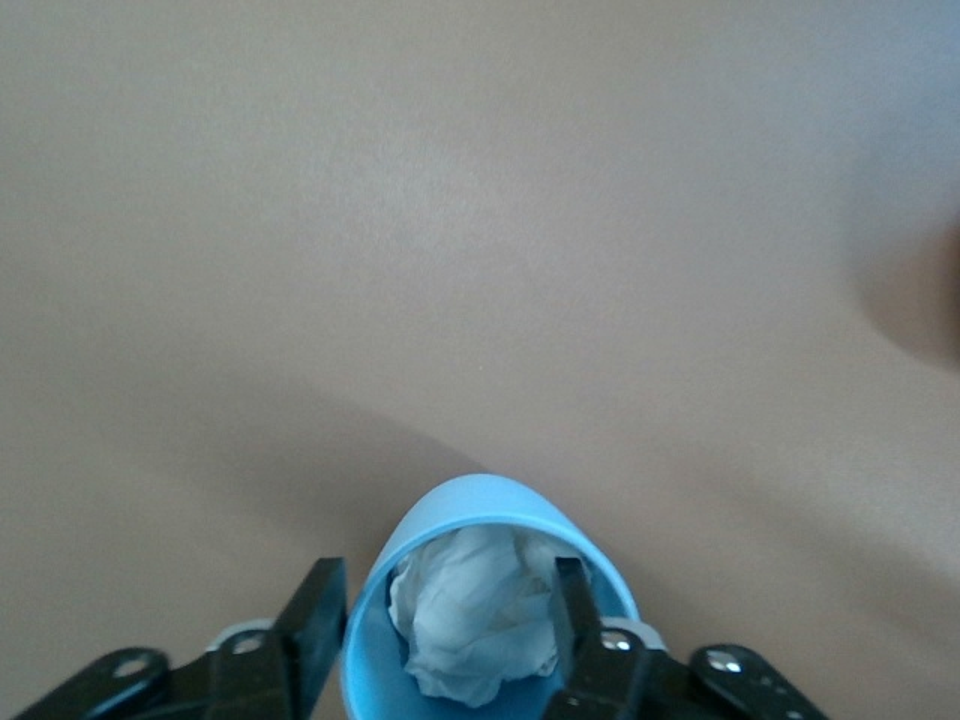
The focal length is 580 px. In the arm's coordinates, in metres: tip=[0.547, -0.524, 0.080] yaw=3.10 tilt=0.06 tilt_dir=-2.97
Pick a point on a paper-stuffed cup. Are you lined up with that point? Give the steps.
Paper-stuffed cup: at (482, 608)
Spot straight below the gripper: (448, 559)
Gap right in the image ≈ 0.011 m
Gap up in the image ≈ -0.017 m
Image right, in the arm's axes = (cos(yaw), sin(yaw)) = (cos(3.10), sin(3.10)) = (-0.999, 0.042)
Image up, in the arm's axes = (-sin(yaw), cos(yaw)) = (-0.042, -0.999)
Move = gap right × image right + gap up × image up = 0.011 × (-0.999, 0.042) + (-0.017) × (-0.042, -0.999) = (-0.010, 0.017) m
Target = tip + move = (0.547, -0.524) + (-0.010, 0.017) = (0.537, -0.507) m
Distance to move = √((-0.010)² + 0.017²) = 0.01972 m
Lined up (within 0.02 m)? 0.01972 < 0.02, so yes
